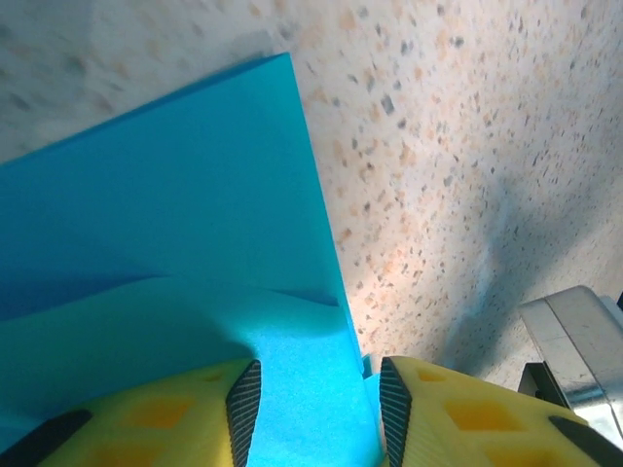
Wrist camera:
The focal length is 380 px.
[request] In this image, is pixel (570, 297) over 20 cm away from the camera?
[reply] nope
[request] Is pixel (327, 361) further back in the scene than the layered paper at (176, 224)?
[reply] yep
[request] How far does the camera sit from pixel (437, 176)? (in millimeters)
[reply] 113 mm
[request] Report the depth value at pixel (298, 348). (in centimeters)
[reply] 9.9 cm
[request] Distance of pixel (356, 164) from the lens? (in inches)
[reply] 3.5 in
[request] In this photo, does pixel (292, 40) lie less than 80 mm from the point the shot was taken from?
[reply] yep
